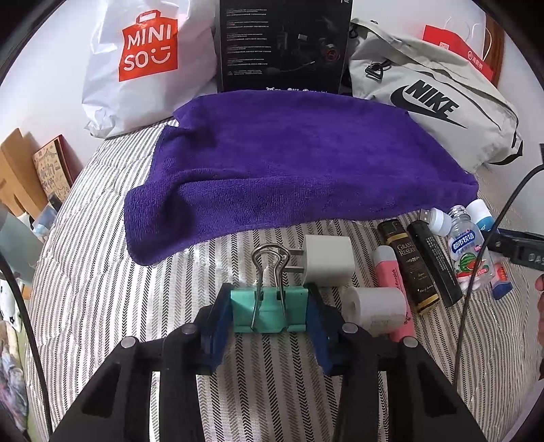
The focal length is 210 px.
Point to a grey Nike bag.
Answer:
[435, 102]

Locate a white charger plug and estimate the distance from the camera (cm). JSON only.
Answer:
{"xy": [328, 260], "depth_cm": 11.0}

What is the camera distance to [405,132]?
9.70 inches

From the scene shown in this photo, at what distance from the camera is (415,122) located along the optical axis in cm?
23.1

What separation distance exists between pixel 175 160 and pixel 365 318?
0.162m

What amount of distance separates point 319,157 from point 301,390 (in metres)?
0.195

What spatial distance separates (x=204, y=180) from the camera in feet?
0.428

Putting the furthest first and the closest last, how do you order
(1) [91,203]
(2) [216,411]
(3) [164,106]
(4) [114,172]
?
(3) [164,106] → (4) [114,172] → (1) [91,203] → (2) [216,411]

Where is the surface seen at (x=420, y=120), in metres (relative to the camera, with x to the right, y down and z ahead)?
(0.253, -0.192, 0.241)

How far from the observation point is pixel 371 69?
0.242 m

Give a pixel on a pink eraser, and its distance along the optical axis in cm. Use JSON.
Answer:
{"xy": [391, 272], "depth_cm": 12.0}

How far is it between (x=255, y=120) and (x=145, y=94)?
16.4 cm

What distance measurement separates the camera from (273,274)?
0.423 ft

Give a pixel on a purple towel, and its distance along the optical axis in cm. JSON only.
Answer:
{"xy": [289, 163], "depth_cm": 18.6}

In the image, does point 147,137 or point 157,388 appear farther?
point 147,137

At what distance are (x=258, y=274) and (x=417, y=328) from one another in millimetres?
117

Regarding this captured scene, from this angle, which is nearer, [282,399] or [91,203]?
[282,399]

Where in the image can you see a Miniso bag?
(142,64)

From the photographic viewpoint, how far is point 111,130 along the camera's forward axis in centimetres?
22.8

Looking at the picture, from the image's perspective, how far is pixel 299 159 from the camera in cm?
19.1

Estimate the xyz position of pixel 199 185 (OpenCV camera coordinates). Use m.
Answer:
(-0.043, -0.032, 0.122)

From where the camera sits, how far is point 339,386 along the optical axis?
8.9 cm

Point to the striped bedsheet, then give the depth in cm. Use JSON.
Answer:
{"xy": [102, 289], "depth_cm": 11.6}
